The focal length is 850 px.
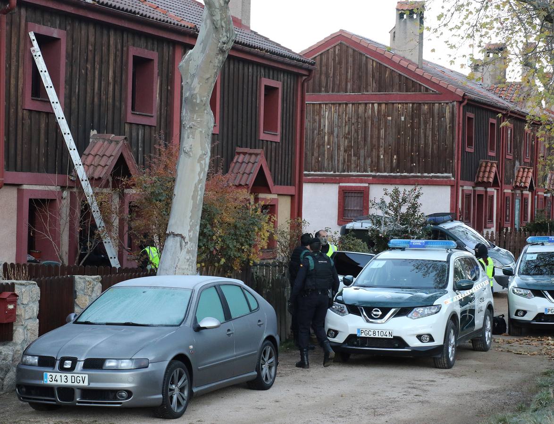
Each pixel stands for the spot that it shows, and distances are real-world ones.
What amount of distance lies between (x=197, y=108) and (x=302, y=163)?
1204 centimetres

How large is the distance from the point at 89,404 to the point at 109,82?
33.1ft

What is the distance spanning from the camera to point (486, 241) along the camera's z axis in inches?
973

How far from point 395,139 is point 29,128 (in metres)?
20.7

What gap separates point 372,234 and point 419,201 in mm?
12470

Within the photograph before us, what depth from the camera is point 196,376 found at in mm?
9062

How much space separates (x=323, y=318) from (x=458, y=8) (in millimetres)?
7811

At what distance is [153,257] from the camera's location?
14961 millimetres

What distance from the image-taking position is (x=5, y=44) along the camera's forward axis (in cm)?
1464

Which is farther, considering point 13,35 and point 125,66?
point 125,66

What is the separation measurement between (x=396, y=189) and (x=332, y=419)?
43.6ft

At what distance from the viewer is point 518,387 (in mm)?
11008

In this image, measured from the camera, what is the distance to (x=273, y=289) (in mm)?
15031

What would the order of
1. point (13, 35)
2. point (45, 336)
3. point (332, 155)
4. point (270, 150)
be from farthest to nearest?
1. point (332, 155)
2. point (270, 150)
3. point (13, 35)
4. point (45, 336)

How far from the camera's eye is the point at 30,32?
50.0 feet

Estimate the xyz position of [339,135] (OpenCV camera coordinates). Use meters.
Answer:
(2.51, -3.10, 34.53)

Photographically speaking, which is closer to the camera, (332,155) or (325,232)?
(325,232)

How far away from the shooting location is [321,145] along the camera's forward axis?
34812 mm

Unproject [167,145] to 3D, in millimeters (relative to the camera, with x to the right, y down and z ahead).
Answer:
(-2365, -1435, 18500)

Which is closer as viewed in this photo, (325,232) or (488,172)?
(325,232)

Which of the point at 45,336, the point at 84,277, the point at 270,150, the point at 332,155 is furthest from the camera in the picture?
the point at 332,155

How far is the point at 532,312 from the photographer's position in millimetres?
15656

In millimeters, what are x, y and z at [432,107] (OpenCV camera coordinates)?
(6043, -4093, 33312)
